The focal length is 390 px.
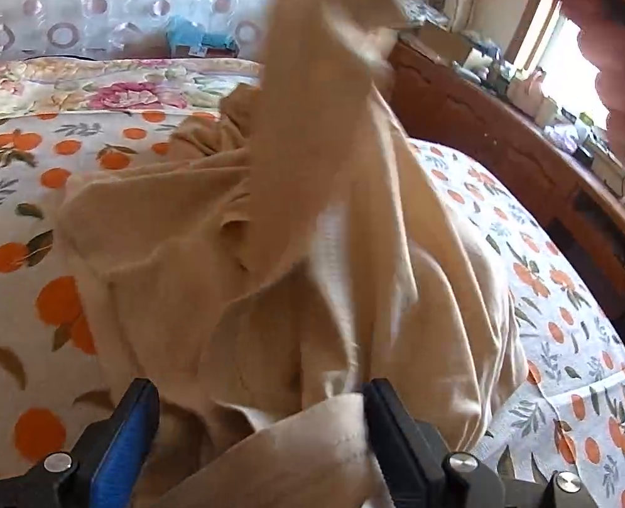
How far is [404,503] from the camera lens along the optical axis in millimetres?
76

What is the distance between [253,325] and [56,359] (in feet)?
0.270

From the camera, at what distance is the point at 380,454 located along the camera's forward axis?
0.094 meters

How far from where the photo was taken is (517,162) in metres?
1.340

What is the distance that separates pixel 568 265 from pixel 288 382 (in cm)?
38.6

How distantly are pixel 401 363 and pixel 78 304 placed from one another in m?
0.135

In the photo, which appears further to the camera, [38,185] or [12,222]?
[38,185]

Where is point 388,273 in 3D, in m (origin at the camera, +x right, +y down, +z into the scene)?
(0.026, 0.006, 0.131)

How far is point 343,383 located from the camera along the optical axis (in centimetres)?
11.8

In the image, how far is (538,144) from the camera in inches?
49.53

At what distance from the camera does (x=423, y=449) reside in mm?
80

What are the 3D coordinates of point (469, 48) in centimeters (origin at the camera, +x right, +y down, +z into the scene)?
(76.3, -97.4, 154.7)

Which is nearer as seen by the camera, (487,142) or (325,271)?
(325,271)

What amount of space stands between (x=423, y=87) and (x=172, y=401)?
6.234ft

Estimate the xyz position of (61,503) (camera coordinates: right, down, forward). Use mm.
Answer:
(-46, 47, 50)

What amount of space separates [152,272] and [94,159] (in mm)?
127

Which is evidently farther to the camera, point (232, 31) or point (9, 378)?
point (232, 31)

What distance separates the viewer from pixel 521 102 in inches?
60.03

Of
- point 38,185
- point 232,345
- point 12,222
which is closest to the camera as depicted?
point 232,345

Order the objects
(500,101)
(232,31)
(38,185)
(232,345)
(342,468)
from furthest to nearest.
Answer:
(232,31)
(500,101)
(38,185)
(232,345)
(342,468)

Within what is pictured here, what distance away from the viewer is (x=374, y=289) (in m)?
0.132

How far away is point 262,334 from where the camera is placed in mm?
128

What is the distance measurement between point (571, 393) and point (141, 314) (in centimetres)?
28.1
